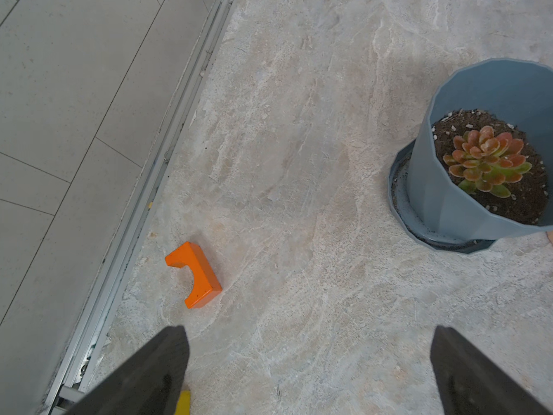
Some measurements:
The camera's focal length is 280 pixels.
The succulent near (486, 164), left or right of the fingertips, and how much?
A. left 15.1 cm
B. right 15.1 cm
B. right 15.1 cm
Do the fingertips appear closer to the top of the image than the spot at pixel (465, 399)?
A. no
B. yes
B. yes
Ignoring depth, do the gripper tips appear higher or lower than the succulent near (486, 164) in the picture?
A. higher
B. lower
B. lower
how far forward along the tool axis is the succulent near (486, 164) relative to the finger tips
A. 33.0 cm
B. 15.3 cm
B. 15.3 cm
